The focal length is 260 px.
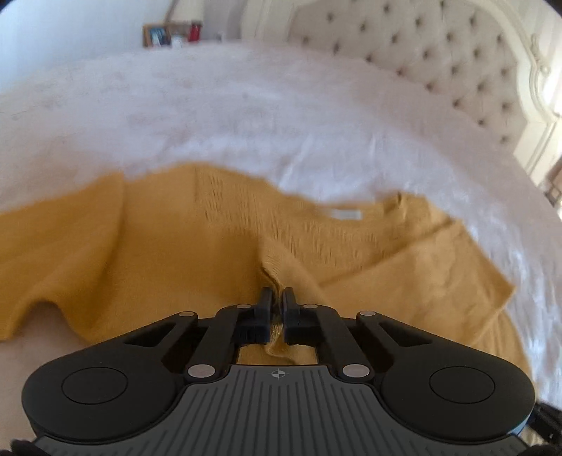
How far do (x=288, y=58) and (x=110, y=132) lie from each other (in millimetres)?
790

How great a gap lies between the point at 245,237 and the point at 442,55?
126.4cm

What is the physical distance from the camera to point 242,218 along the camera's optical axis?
0.661 feet

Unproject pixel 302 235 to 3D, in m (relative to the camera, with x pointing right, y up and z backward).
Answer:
(0.019, -0.002, -0.207)

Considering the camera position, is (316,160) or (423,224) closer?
(423,224)

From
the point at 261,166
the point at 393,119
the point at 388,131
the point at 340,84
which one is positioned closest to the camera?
the point at 261,166

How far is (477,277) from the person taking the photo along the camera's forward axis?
230 millimetres

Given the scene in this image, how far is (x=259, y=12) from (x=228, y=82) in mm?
969

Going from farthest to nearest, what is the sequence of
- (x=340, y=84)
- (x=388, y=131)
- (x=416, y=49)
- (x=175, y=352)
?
(x=416, y=49) → (x=340, y=84) → (x=388, y=131) → (x=175, y=352)

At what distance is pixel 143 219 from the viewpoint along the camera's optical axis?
6.81 inches

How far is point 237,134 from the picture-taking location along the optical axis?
0.300 m

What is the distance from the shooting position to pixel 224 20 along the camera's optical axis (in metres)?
1.090

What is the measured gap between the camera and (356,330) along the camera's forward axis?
0.087m

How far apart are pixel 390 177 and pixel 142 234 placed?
1.061 feet

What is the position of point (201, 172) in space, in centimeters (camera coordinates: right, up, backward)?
(-7.0, 5.5, -22.4)

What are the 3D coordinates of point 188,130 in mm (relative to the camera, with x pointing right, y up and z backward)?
(-108, 122, -278)

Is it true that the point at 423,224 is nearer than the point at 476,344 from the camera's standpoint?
No

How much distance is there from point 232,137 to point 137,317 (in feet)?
0.758

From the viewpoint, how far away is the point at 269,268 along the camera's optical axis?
146 millimetres

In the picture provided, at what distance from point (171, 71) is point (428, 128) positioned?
2.389 ft

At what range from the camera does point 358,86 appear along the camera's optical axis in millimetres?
734

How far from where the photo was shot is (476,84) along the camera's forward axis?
78.2cm

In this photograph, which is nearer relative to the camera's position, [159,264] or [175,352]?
[175,352]
